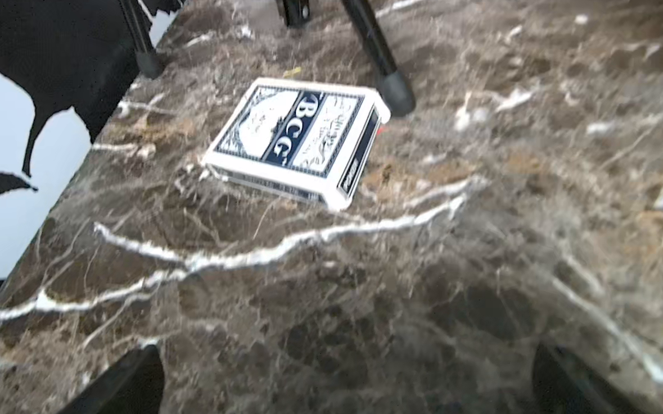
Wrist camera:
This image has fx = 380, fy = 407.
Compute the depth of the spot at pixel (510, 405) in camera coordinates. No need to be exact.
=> 14 cm from the camera.
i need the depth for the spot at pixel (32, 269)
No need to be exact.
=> About 25 cm from the camera.
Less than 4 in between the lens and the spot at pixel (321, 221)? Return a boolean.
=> False
